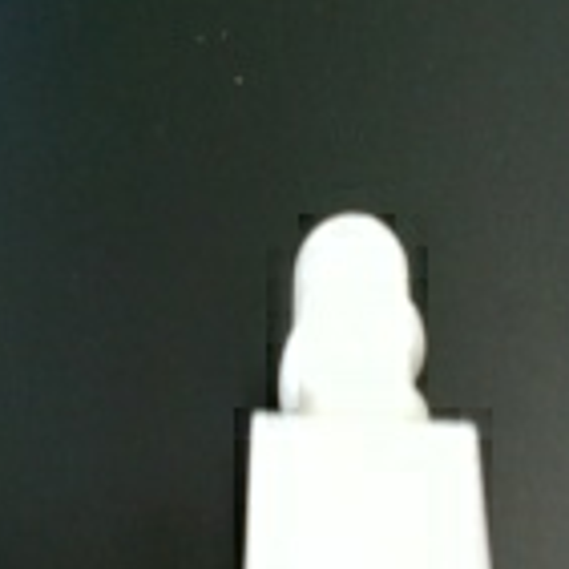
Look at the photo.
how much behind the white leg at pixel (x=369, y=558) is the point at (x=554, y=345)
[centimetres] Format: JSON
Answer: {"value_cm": 5.0}
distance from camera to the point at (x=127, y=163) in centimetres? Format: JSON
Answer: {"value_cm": 14.5}
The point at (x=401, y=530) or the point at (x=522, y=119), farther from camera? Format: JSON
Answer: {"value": "point at (x=522, y=119)"}
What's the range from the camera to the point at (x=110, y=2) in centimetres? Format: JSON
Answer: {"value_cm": 16.4}
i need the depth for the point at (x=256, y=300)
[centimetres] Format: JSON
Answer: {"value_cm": 13.2}
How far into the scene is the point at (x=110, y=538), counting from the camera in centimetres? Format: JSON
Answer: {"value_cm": 11.3}
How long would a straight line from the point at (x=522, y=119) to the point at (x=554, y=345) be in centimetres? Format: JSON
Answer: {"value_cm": 3.7}
